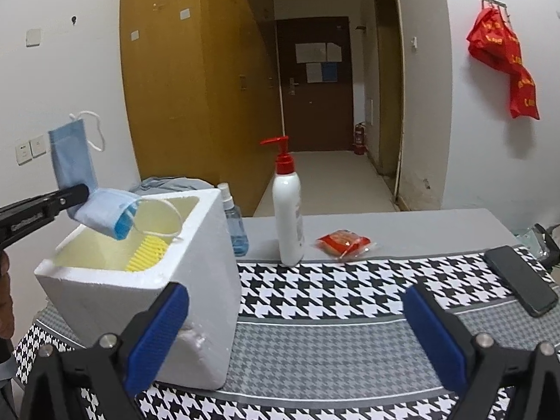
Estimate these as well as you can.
Input: To make the centring error on the white foam box at pixel x=84, y=280 worse, should the camera be rotated right or left?
Output: right
Input: Does moving the red bag at pixel x=483, y=39 to the image centre require decreasing its x-coordinate?
Output: yes
Input: After spinning the image half a turn, is the red bag at pixel x=483, y=39 on the left-hand side?
Output: yes
